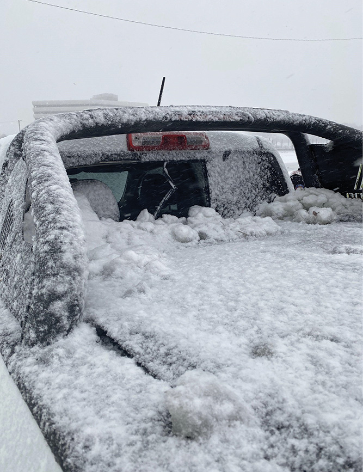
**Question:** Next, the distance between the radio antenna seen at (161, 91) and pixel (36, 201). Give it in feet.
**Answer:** Straight line: 4.8ft.

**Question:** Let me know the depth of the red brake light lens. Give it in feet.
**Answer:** Depth: 7.5ft.

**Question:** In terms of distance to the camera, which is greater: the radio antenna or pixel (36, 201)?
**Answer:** The radio antenna is deeper.

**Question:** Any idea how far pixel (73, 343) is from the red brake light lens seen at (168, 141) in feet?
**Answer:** Roughly 3.9ft.

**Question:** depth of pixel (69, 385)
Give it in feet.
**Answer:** Its depth is about 4.0ft.

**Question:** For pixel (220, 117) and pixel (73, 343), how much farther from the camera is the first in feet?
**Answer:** 2.1ft more distance.

